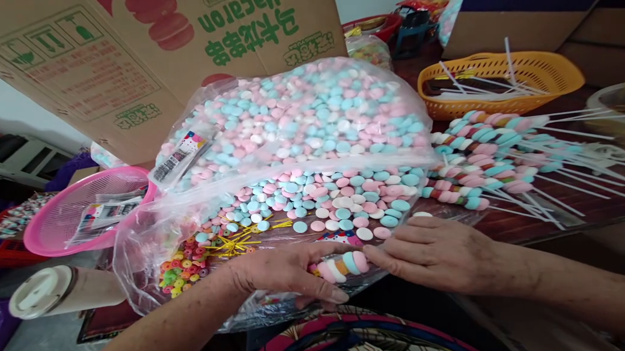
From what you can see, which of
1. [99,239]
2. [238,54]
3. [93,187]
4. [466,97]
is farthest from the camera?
[93,187]

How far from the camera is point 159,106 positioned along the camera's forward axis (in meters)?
0.413

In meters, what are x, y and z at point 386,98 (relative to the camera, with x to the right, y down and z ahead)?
(0.132, -0.189, 0.408)

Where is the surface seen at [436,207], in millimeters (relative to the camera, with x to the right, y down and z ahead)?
(213, 77, 387)

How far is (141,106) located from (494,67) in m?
0.838

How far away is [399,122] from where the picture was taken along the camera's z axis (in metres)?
0.393

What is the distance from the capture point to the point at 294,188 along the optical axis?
38.8 cm

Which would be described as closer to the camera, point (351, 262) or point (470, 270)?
point (470, 270)

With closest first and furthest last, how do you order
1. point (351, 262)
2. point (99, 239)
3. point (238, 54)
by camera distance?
point (351, 262) < point (99, 239) < point (238, 54)

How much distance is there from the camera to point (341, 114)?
0.398 metres

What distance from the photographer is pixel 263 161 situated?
378 millimetres

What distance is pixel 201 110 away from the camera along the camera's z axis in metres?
0.432

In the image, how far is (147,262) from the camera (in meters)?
0.276

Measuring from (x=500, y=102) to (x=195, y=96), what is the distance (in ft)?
2.067

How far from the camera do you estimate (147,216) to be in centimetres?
30.4

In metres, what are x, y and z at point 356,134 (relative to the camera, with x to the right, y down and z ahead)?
(0.077, -0.102, 0.393)

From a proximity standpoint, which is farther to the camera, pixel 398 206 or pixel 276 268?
pixel 398 206

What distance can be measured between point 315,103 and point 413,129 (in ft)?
0.631

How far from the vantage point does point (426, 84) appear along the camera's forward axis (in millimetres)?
571

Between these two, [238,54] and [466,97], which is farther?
[466,97]

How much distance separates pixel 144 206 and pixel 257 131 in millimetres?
287

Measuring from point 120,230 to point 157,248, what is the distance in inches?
3.01

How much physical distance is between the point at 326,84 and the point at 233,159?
0.277 metres
